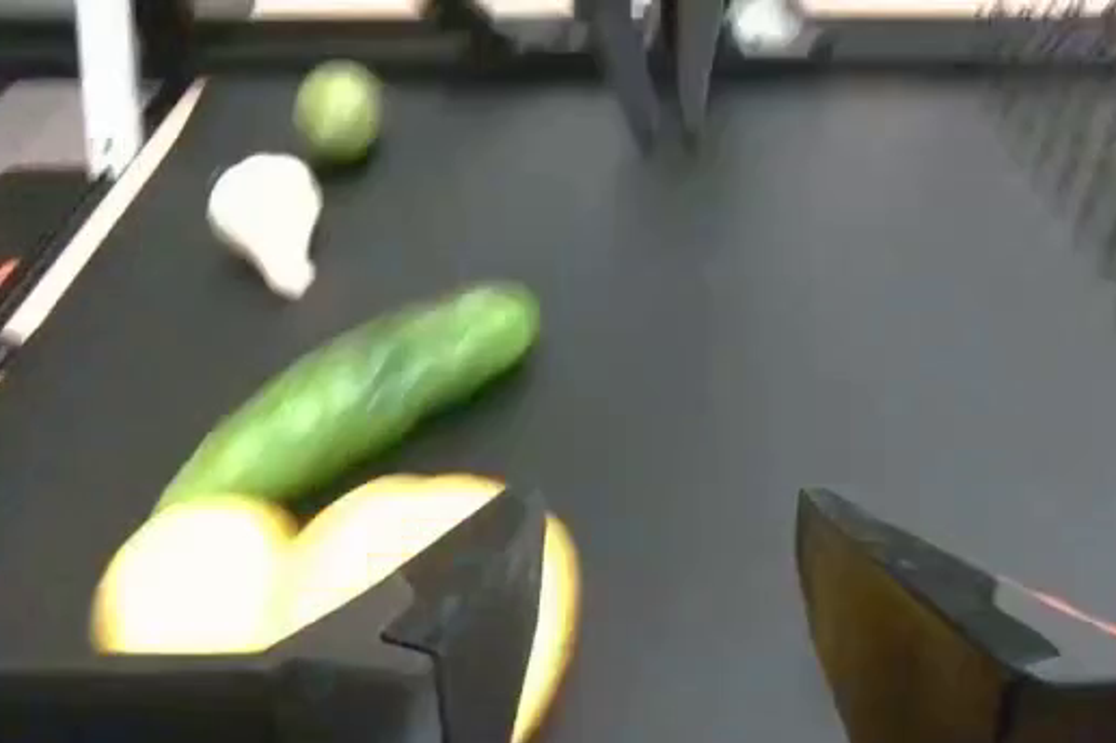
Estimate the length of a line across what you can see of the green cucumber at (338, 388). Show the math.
Physical size ≈ 4.5 cm
Edges: (317, 351), (375, 452)
Size in pixels = sqrt((375 - 317)^2 + (452 - 351)^2) = 116 px
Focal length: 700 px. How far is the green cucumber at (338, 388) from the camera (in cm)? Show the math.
Depth = focal length * physical size / size in pixels = 700 * 4.5 / 116 = 27.2 cm
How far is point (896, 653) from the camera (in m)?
0.077
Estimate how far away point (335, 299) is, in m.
0.344
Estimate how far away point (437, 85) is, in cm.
48.3
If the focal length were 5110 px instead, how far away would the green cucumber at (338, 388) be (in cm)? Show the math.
Depth = focal length * physical size / size in pixels = 5110 * 4.5 / 116 = 198.2 cm
